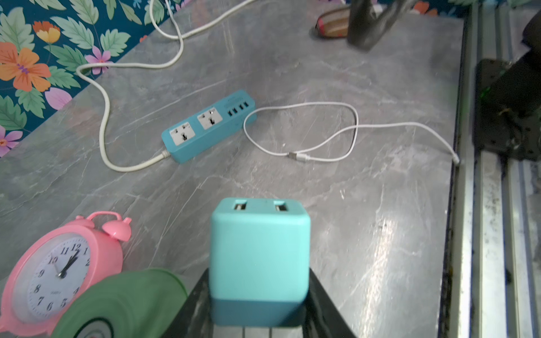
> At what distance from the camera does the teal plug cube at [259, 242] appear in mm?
71
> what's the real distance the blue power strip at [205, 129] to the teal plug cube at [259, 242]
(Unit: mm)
265
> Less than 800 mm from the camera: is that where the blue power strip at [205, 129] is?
Yes
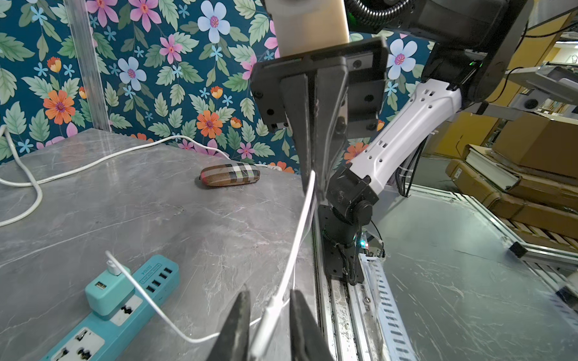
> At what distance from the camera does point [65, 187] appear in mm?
431
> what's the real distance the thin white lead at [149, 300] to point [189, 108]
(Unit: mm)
568
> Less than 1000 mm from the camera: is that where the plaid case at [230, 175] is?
Yes
